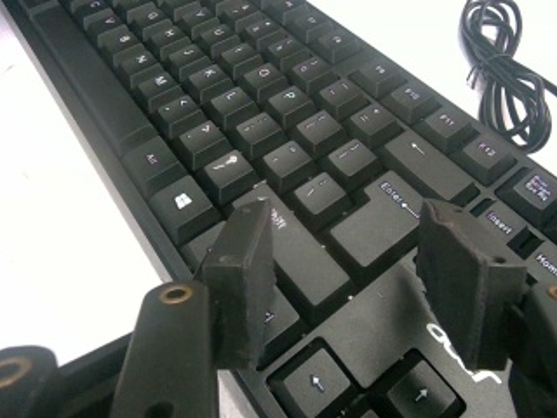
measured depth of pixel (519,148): 5.8 inches.
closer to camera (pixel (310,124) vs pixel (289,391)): Pixel (289,391).
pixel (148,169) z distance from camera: 5.6 inches.
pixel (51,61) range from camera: 7.4 inches.
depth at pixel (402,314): 4.3 inches.
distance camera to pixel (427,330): 4.1 inches.
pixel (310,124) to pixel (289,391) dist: 3.7 inches.
